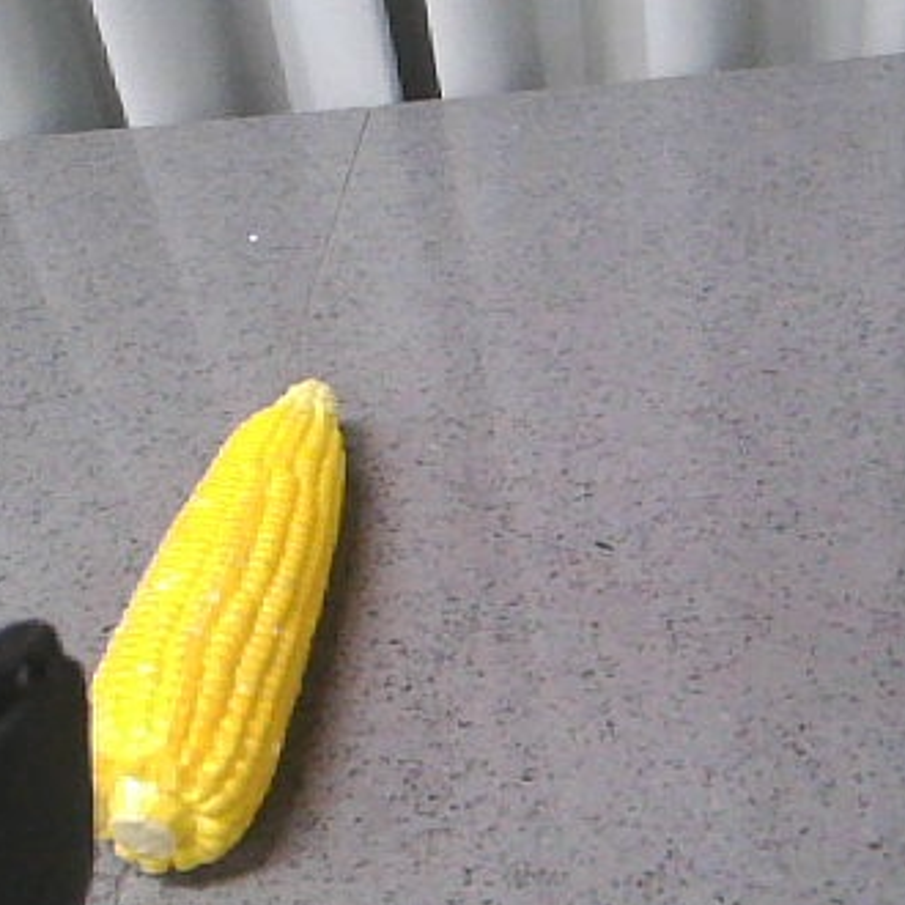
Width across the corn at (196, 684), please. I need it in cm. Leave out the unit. 4.8
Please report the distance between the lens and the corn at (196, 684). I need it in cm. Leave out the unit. 33.3
